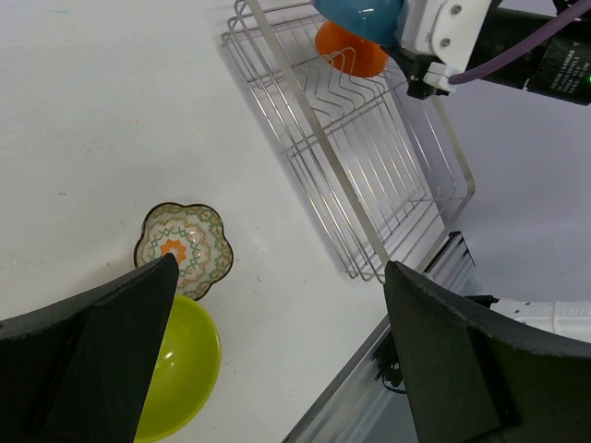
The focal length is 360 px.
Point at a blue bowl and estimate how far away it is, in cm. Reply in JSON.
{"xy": [376, 20], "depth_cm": 35.7}
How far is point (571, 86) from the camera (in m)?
0.277
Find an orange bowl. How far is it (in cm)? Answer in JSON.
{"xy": [352, 54], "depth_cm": 51.5}
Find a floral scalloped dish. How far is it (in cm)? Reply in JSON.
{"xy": [183, 231], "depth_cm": 38.2}
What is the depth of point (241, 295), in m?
0.424
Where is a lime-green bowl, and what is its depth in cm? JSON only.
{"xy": [189, 355], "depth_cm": 32.9}
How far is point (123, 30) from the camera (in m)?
0.383
